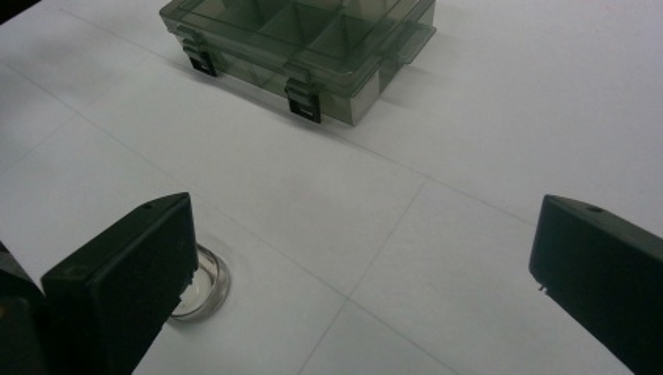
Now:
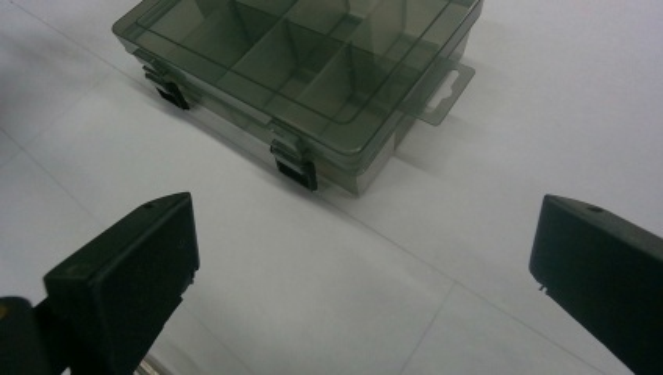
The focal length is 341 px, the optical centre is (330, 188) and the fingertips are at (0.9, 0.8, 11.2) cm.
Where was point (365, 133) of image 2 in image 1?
[355, 62]
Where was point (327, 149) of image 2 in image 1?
[328, 74]
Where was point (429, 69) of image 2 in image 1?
[401, 26]
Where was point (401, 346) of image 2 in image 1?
[387, 221]
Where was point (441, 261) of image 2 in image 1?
[417, 165]
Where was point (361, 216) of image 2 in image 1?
[355, 139]
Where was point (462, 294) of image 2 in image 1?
[432, 185]
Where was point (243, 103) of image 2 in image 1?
[265, 52]
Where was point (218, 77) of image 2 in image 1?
[246, 37]
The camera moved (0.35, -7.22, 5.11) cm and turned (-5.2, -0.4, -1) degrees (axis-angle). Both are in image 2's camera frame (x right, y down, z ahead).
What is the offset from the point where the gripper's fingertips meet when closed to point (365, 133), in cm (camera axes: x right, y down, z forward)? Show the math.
Same point in image 1: (355, 62)
Lens distortion: small
Without the rotation = (355, 62) rotated by (5.2, 0.4, 1) degrees = (361, 26)
Shift in y = 26 - 133 = -107 px
Pixels from centre = 26 - 188 = -162 px
Depth = (focal length * move down - pixels from centre * move ahead) / shift = (341 * (-7.22) - (-162) * 5.11) / (-107) = (-2462.02 - (-827.82)) / (-107) = -1634.2 / (-107) = 15.3 cm
Right of the camera = (x - centre x) * depth / focal length = (365 - 330) * 15.3 / 341 = 1.6 cm
Down from the camera = (y - centre y) * depth / focal length = (133 - 188) * 15.3 / 341 = -2.5 cm
Offset = (right, down, depth) - fingertips = (1.6, -2.5, 15.3) - (0.9, 0.8, 11.2) = (0.7, -3.3, 4.1) cm
Between the fingers? no
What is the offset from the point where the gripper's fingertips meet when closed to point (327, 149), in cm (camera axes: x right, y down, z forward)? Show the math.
Same point in image 1: (328, 74)
Lens distortion: small
Without the rotation = (328, 74) rotated by (5.2, 0.4, 1) degrees = (333, 38)
Shift in y = 38 - 149 = -111 px
Pixels from centre = 38 - 188 = -150 px
Depth = (focal length * move down - pixels from centre * move ahead) / shift = (341 * (-7.22) - (-150) * 5.11) / (-111) = (-2462.02 - (-766.5)) / (-111) = -1695.52 / (-111) = 15.3 cm
Right of the camera = (x - centre x) * depth / focal length = (327 - 330) * 15.3 / 341 = -0.1 cm
Down from the camera = (y - centre y) * depth / focal length = (149 - 188) * 15.3 / 341 = -1.7 cm
Offset = (right, down, depth) - fingertips = (-0.1, -1.7, 15.3) - (0.9, 0.8, 11.2) = (-1.0, -2.5, 4.1) cm
Between the fingers? no
